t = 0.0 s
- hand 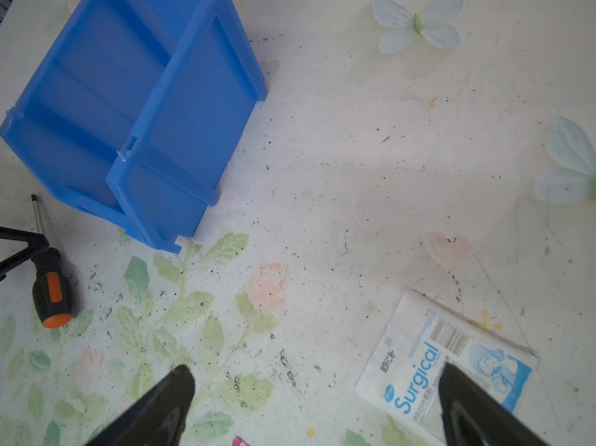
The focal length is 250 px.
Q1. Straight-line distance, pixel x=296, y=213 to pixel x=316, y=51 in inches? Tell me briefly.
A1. 7.8 inches or so.

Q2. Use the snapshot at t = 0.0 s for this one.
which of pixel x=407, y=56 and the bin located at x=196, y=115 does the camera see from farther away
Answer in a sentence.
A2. Pixel x=407, y=56 is farther.

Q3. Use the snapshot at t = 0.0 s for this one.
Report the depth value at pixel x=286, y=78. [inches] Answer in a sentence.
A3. It's 12.6 inches away.

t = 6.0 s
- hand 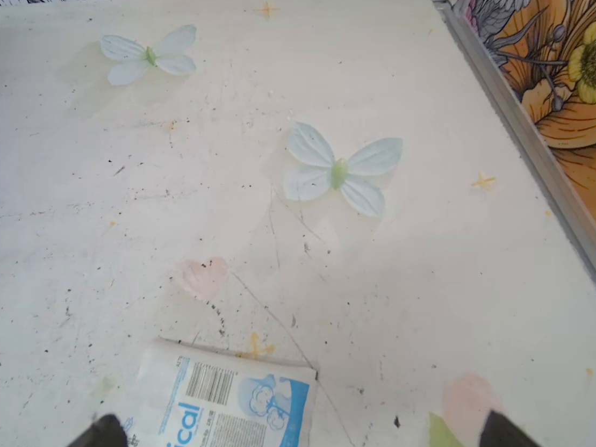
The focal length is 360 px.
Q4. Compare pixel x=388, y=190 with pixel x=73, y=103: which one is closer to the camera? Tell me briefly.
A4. Pixel x=388, y=190, I think.

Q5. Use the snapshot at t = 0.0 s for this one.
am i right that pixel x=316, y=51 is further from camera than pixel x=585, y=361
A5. yes

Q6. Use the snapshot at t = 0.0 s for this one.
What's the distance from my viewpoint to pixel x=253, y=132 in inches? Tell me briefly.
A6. Close to 12.3 inches.

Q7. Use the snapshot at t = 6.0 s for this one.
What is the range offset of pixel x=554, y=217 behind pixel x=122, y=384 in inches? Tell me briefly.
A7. 2.4 inches, approximately.

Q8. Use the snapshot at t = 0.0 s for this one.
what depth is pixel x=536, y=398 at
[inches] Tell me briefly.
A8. About 6.9 inches.

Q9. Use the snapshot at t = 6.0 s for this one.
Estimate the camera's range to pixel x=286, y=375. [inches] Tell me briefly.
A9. About 8.8 inches.

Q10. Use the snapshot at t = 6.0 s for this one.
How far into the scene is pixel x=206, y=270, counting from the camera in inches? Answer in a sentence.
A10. The camera is 10.4 inches from pixel x=206, y=270.

